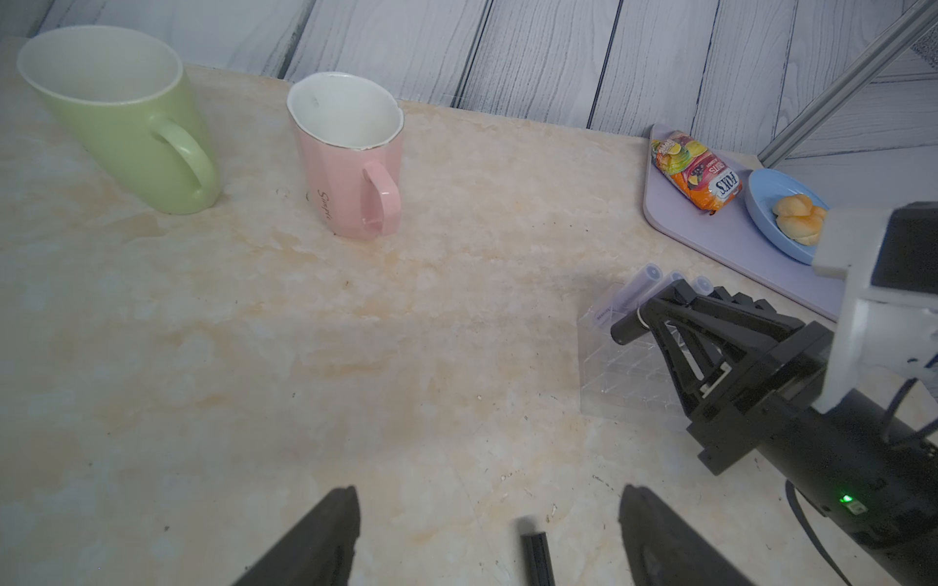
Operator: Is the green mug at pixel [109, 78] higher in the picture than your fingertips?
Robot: Yes.
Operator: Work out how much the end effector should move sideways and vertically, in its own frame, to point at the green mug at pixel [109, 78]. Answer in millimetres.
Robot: It's 257 mm left and 120 mm up.
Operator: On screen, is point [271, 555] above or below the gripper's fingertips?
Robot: Point [271, 555] appears below the gripper's fingertips in the 2D image.
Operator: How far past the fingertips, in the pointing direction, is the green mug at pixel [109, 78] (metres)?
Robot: 0.210 m forward.
